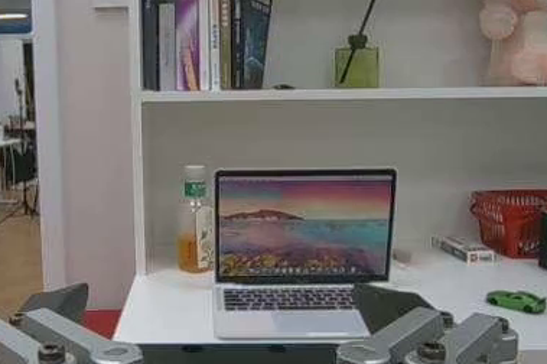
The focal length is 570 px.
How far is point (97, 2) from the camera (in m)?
1.258
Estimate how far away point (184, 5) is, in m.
1.077
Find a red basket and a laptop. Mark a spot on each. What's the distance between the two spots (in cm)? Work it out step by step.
Red basket: pixel (505, 213), depth ≈ 113.5 cm
Laptop: pixel (300, 234), depth ≈ 95.9 cm
Difference in the image plane ≈ 44.7 cm
Depth difference = 113.5 − 95.9 = 17.6 cm
Distance = √(difference in the image plane² + depth difference²) = √(44.7² + 17.6²) = 48.0 cm
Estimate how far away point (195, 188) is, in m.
1.073
